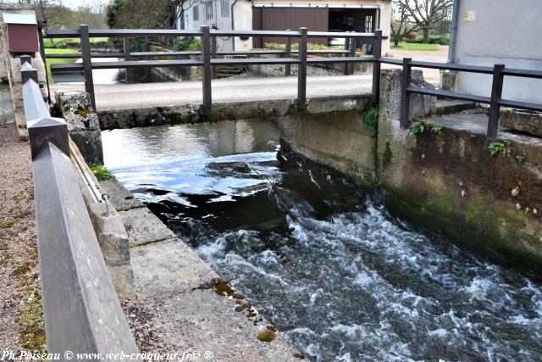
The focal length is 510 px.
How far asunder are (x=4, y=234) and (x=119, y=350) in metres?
3.37

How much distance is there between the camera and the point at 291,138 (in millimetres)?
12352

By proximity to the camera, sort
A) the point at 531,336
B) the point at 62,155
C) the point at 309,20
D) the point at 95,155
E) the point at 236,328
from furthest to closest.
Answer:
the point at 309,20 → the point at 95,155 → the point at 531,336 → the point at 236,328 → the point at 62,155

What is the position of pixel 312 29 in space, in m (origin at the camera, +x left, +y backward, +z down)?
(-1.94, -23.75, -7.00)

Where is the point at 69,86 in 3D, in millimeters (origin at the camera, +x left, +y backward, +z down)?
(3884, -9883, -1824)

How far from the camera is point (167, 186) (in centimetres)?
1048

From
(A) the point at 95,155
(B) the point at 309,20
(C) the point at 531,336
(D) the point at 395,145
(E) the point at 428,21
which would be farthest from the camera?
(E) the point at 428,21

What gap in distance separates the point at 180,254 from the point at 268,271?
2475 millimetres

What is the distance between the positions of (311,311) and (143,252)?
211 centimetres

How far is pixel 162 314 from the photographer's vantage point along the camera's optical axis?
3.29m

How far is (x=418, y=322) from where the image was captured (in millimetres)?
5480

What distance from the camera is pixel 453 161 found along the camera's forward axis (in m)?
7.42

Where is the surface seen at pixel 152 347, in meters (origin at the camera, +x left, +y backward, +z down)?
(0.67, -2.91, 0.94)

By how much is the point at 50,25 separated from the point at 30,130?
4147 centimetres

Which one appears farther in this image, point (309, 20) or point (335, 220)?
point (309, 20)

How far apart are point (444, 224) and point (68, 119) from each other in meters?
5.39

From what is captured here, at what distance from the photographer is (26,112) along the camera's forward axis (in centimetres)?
306

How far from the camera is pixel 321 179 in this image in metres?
10.8

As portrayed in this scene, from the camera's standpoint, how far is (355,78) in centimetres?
1195

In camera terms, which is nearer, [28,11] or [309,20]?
[28,11]

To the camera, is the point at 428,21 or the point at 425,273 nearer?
the point at 425,273

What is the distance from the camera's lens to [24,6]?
7.32 m

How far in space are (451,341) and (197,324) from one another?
3077 mm
